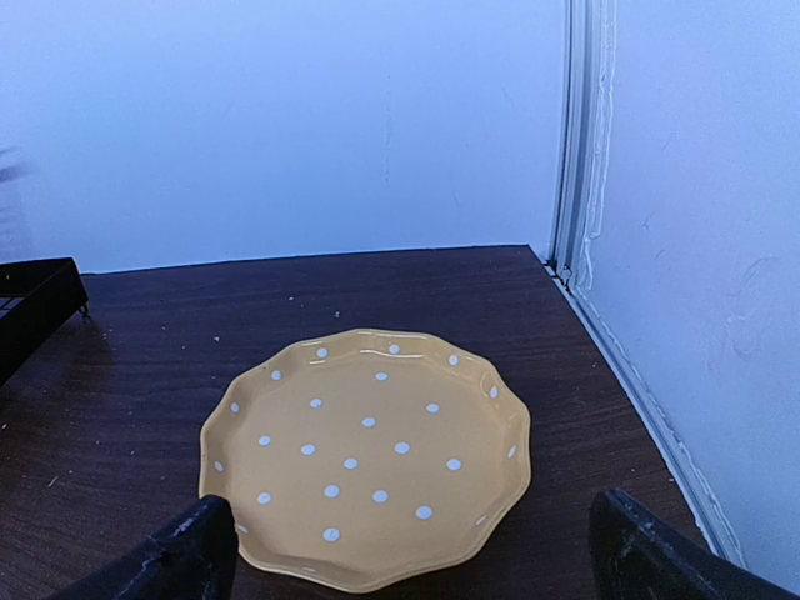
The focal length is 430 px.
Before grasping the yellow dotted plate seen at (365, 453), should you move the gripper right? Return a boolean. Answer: False
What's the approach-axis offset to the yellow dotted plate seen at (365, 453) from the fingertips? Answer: About 11.8 cm.
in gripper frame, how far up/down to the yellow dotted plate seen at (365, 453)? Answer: 9.1 cm down.
